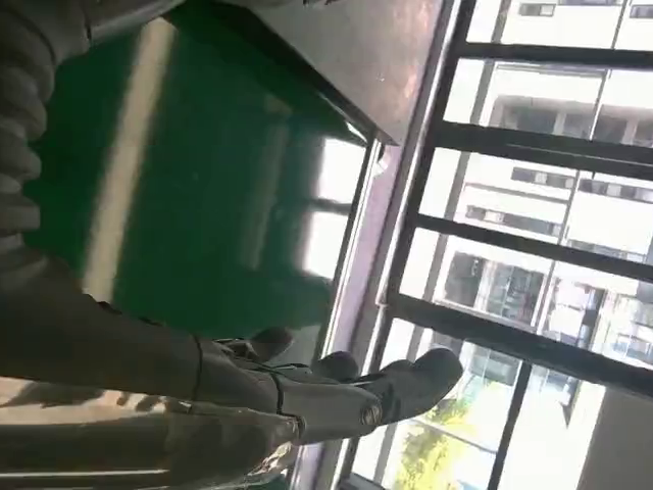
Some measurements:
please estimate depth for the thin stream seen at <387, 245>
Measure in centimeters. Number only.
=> can't see any thin stream
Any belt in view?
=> yes
